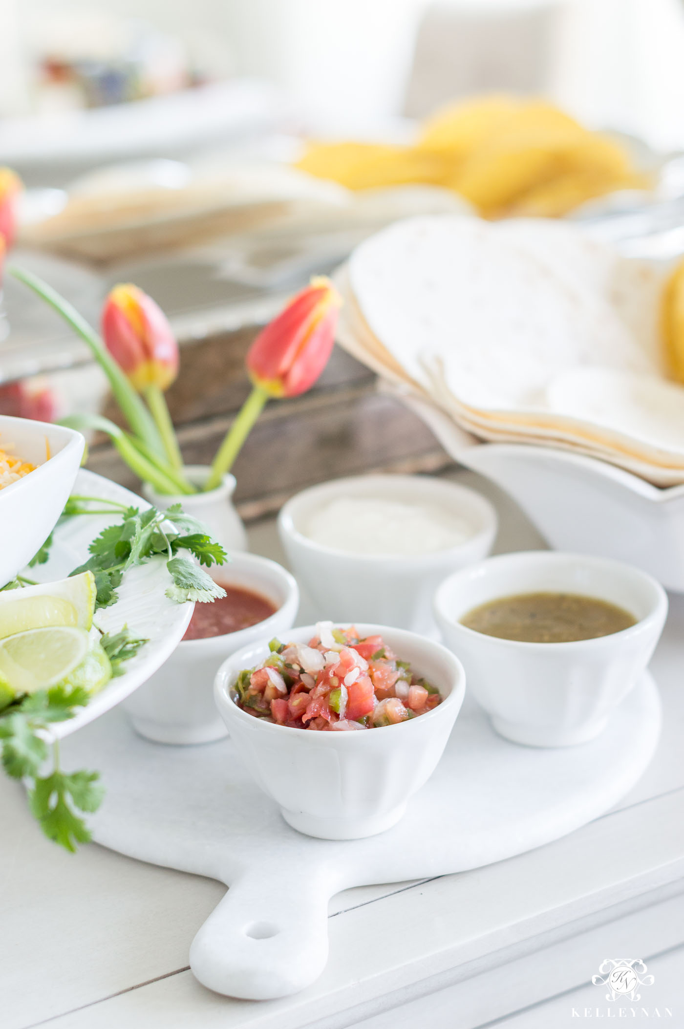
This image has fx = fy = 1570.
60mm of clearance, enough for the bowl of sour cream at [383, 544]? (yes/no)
no
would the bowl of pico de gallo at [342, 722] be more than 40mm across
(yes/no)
yes
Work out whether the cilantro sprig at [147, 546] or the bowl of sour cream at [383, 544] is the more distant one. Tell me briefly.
Farther: the bowl of sour cream
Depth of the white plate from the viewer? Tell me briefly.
It's roughly 640mm from the lens.
